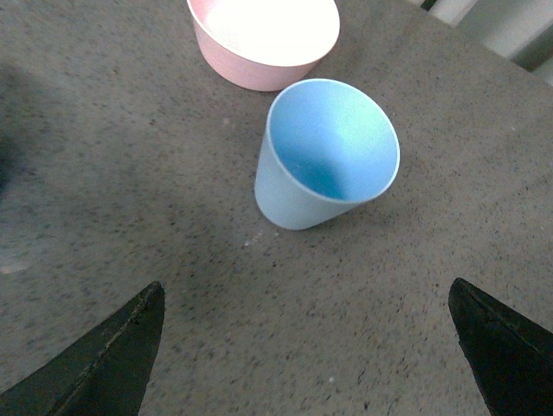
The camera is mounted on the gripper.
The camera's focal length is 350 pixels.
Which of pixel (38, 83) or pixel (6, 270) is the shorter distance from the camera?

Pixel (6, 270)

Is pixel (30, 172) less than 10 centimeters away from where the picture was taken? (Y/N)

N

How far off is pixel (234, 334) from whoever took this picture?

20.9 centimeters

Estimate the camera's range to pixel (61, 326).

18.6 centimeters

